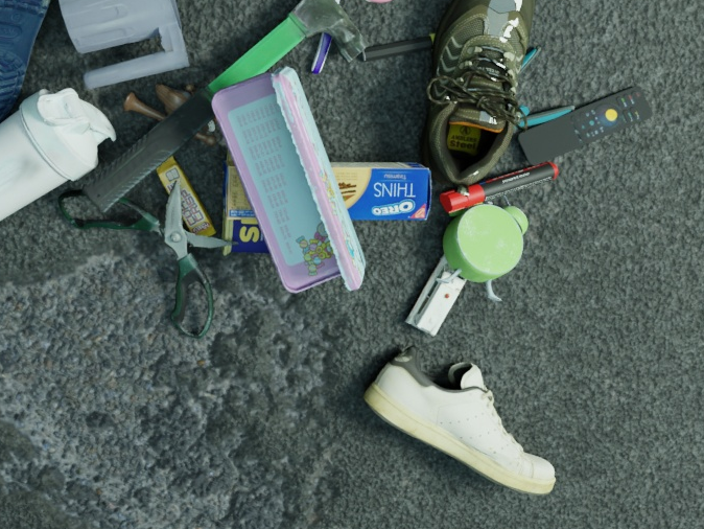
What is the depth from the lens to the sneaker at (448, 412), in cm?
109.2
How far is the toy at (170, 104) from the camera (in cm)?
99.6
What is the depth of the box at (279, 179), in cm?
88.7
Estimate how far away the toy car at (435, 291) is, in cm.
107.5
